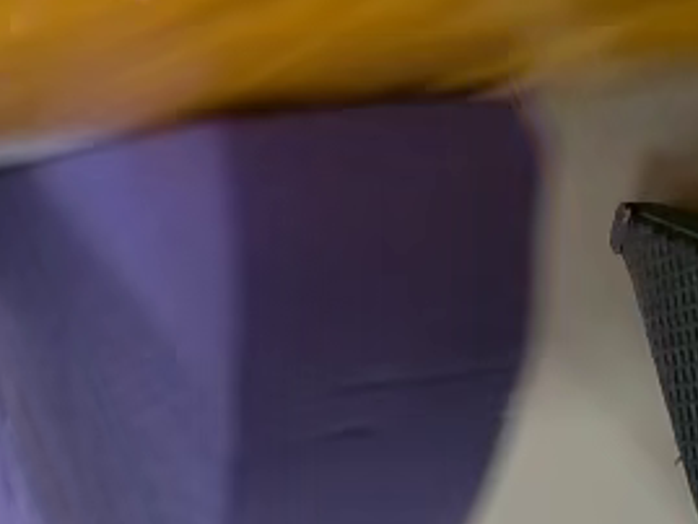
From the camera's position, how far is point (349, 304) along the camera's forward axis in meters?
0.071

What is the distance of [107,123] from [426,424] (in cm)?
3.2

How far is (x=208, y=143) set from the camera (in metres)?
0.065

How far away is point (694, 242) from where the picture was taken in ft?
0.295

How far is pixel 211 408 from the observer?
0.068 metres

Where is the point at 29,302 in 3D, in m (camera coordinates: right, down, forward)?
(-0.028, 0.004, 0.087)

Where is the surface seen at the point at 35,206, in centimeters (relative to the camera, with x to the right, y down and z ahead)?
(-2.6, -0.5, 8.2)

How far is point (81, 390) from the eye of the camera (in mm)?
82

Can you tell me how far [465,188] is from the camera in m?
0.078

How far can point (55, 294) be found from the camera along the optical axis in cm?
8.2

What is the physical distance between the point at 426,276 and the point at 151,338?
0.020 metres

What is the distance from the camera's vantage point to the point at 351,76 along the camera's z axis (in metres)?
0.065

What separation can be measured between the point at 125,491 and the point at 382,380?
0.074 feet

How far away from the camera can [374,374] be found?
7.4cm

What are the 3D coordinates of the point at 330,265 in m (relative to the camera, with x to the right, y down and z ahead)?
(-0.001, 0.000, 0.069)

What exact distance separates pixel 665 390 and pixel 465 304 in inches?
1.00
